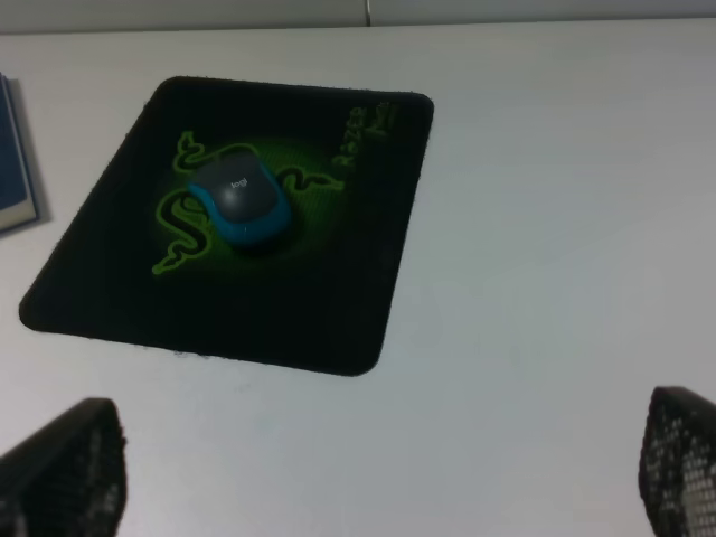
Give the depth of pixel column 50, row 175 relative to the camera. Give it in centimetres. 54.9 centimetres.
Please compute the straight-line distance between the mouse at column 241, row 201 and the notebook at column 12, row 157. Give it in centimetres. 21.5 centimetres.
Which sits closer to the camera, the notebook at column 12, row 157 or the mouse at column 241, row 201, in this frame? The mouse.
